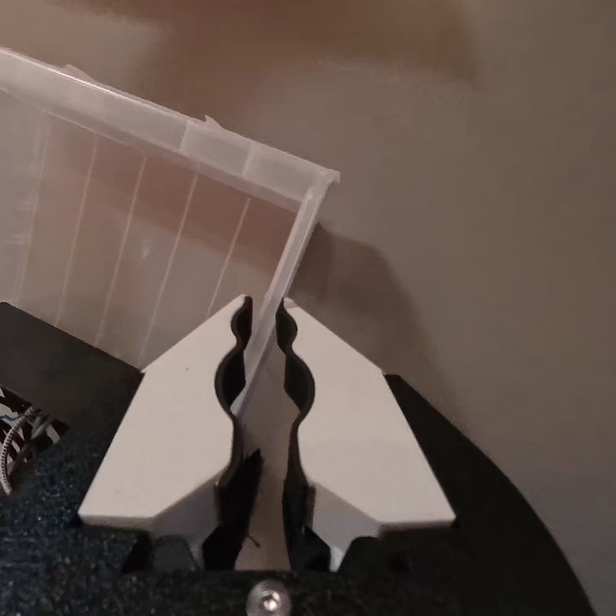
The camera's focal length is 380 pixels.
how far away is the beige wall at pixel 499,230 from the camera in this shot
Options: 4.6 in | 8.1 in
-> 8.1 in
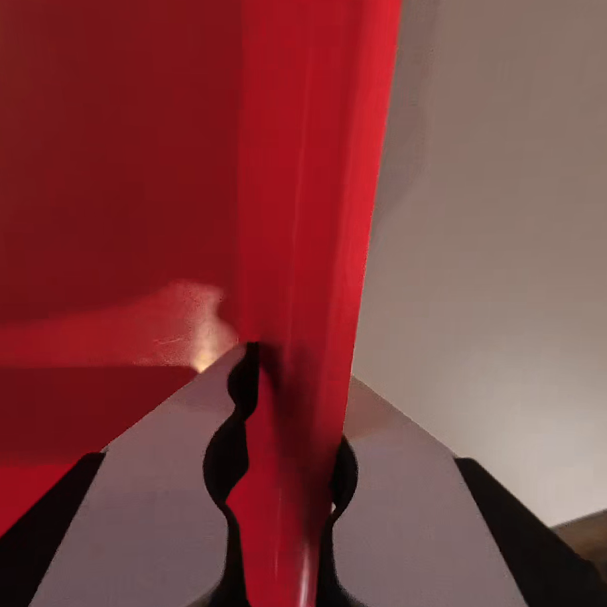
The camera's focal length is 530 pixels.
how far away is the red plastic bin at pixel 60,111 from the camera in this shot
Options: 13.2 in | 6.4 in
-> 6.4 in
